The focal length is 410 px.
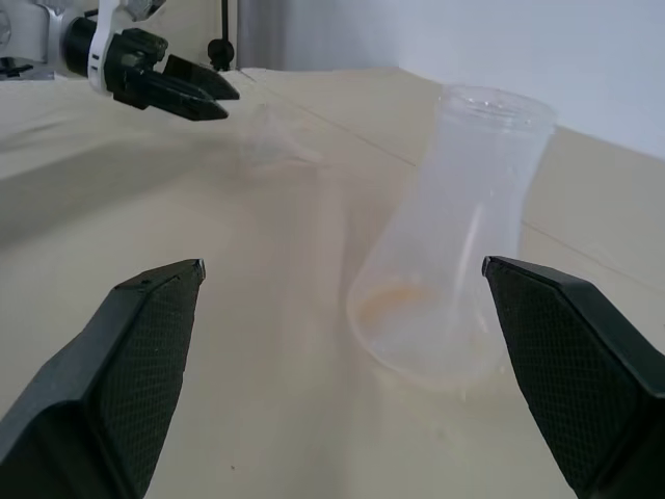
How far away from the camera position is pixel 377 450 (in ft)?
0.577

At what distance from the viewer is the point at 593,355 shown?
0.209ft

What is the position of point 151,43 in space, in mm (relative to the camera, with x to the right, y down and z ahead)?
(-142, -168, 332)

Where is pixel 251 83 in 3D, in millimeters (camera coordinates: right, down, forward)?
(-114, -254, 628)

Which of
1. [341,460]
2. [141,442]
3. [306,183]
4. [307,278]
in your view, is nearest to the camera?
[141,442]

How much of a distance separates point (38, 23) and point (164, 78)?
9.4 centimetres

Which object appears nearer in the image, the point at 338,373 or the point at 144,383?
the point at 144,383

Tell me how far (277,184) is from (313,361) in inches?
8.17

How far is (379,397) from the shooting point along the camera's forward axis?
20.0 cm

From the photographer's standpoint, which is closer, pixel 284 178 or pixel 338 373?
pixel 338 373

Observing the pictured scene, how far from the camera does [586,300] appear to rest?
0.070 meters

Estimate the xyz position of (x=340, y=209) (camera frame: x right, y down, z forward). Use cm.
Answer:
(1.2, -3.4, 35.5)

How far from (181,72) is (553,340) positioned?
1.297 ft

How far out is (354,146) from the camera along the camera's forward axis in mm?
478

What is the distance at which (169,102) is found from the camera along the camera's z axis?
0.335m

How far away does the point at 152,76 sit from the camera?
32.8 cm

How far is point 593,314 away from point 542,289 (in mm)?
11

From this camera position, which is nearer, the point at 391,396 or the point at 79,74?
the point at 391,396

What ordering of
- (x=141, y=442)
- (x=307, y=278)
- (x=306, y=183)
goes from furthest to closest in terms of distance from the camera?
(x=306, y=183) → (x=307, y=278) → (x=141, y=442)

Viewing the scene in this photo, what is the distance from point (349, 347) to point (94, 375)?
0.178m

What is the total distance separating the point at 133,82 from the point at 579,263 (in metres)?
0.381

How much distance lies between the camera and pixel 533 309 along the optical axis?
8.0cm

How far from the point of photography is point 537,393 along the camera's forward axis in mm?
79
